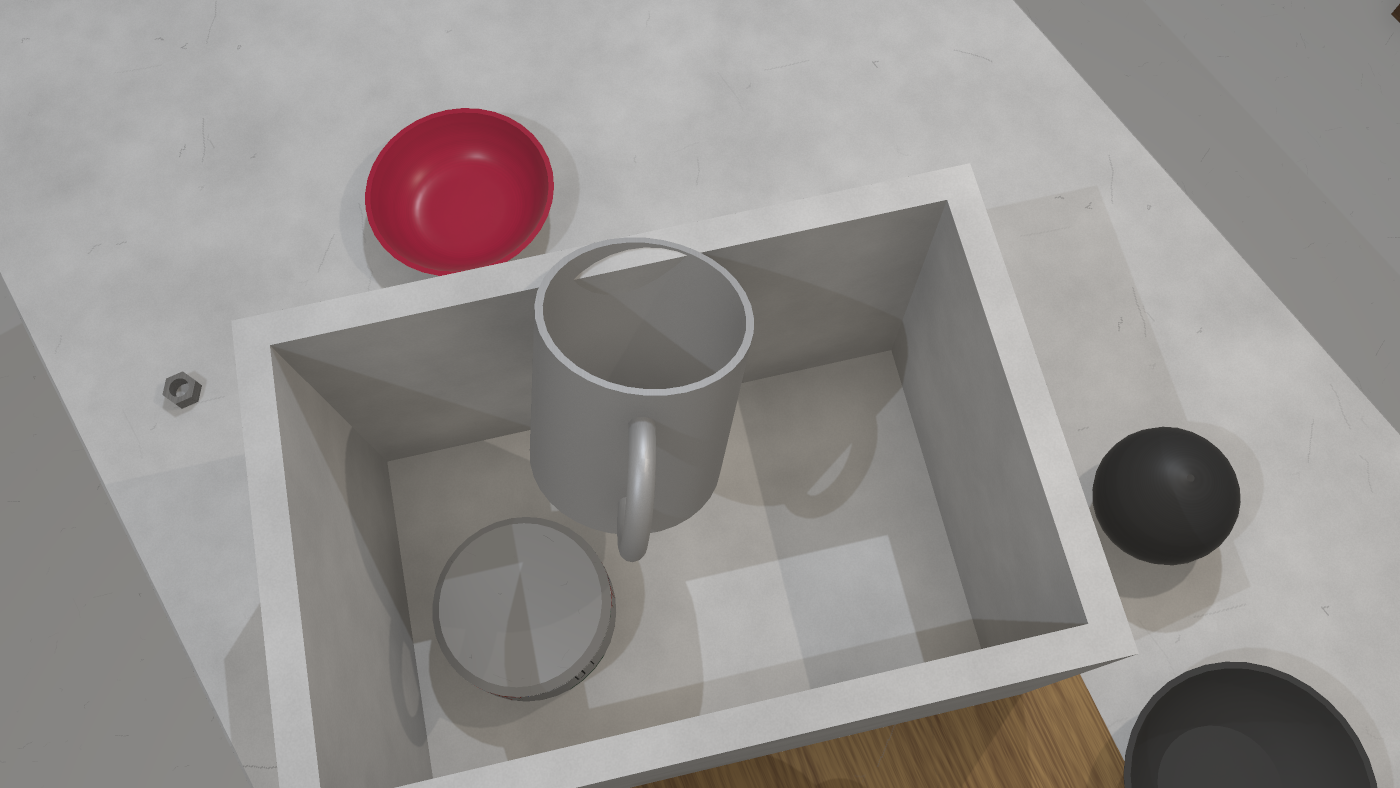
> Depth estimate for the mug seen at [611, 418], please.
approx. 0.423 m
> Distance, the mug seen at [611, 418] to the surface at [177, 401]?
approx. 0.314 m
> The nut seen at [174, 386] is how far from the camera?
approx. 0.628 m
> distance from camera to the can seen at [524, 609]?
approx. 0.551 m
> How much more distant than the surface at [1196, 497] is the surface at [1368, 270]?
approx. 1.073 m
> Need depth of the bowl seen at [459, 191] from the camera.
approx. 0.663 m
